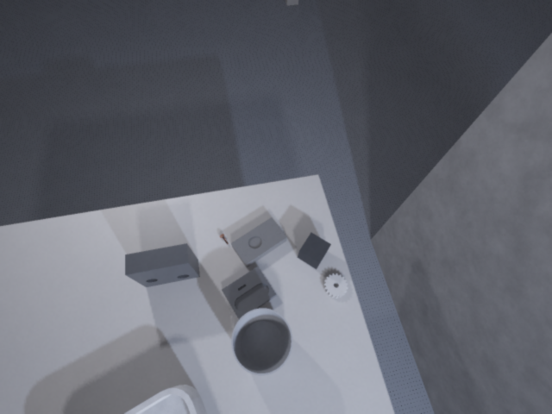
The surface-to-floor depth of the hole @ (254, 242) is 0.3 cm.
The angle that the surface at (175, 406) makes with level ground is 0 deg.
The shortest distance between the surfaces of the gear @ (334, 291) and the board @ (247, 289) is 8.7 cm.
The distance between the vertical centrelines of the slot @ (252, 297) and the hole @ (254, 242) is 9.8 cm.
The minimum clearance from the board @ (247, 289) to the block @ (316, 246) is 7.2 cm.
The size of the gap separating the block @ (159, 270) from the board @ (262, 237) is 6.6 cm.
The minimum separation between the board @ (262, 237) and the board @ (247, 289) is 1.2 cm.
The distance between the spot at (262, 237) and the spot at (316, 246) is 10.2 cm.
